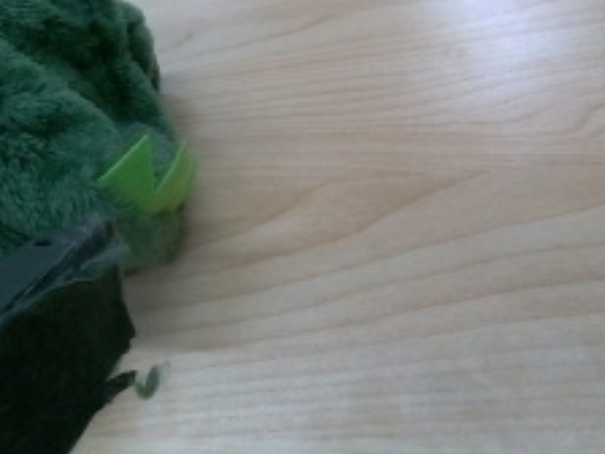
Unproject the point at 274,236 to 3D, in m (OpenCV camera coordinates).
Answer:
(-0.009, 0.003, 0.198)

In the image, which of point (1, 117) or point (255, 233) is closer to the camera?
point (1, 117)

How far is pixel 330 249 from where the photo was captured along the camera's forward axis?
18.9cm

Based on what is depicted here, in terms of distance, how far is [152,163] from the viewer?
165mm

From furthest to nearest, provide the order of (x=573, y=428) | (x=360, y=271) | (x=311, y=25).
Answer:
(x=311, y=25) > (x=360, y=271) > (x=573, y=428)

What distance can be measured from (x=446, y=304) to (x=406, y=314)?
1.2 cm

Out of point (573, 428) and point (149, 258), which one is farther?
point (149, 258)

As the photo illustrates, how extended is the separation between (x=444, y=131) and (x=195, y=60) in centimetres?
12.2

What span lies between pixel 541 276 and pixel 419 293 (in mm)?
35

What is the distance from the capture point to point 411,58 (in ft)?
0.76

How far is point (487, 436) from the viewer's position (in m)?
0.14

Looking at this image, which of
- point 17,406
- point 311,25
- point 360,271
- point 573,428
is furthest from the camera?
point 311,25

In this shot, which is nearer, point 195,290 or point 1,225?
point 1,225

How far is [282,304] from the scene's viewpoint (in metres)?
0.18

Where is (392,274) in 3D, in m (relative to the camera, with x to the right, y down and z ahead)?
(0.028, 0.014, 0.178)

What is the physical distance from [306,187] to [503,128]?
7.2 cm

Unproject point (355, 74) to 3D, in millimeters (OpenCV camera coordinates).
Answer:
(22, -61, 233)

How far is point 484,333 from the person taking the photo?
0.16 meters

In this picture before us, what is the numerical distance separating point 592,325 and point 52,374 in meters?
0.14

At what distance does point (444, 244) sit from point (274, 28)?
13.9 cm

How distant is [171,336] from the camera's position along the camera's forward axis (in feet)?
0.61

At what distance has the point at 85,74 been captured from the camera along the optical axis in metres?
0.19

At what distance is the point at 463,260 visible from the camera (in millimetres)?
174
